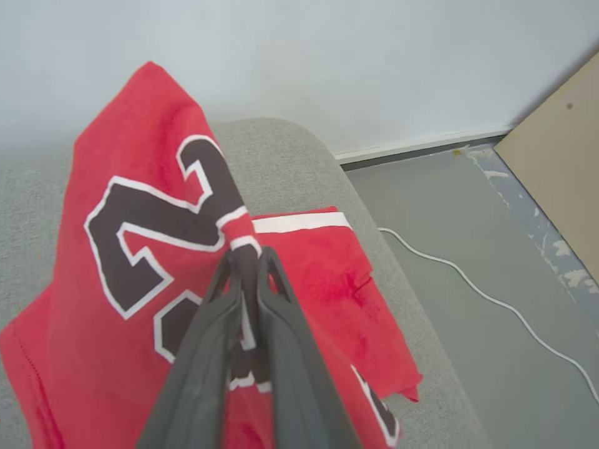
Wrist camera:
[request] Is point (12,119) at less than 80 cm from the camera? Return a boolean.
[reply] True
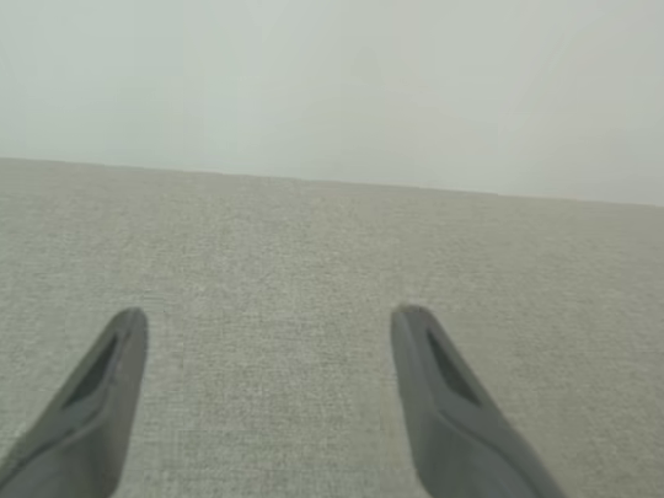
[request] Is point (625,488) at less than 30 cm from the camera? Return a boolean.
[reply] True
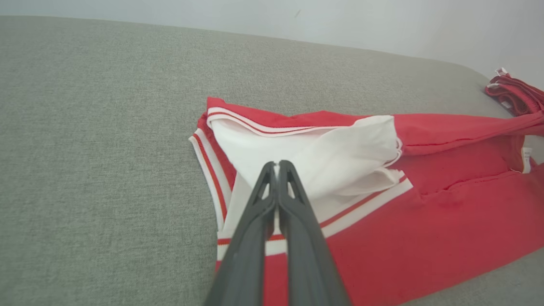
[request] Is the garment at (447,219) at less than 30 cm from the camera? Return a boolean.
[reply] True
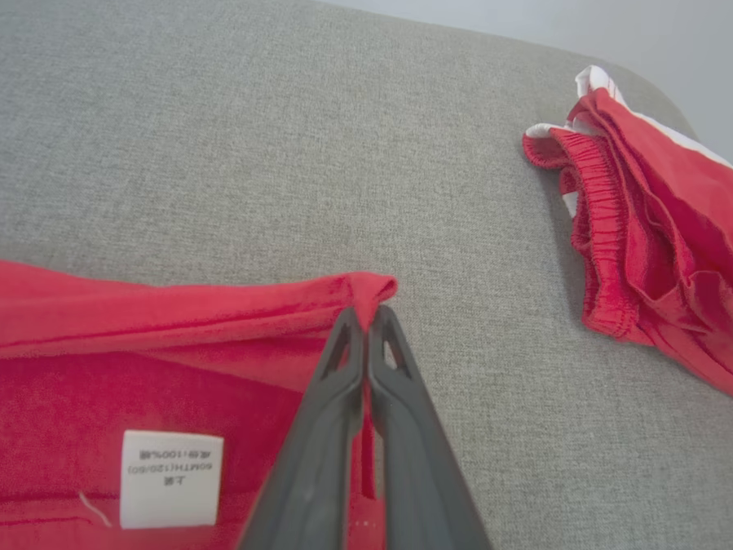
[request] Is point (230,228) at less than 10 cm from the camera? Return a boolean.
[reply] False
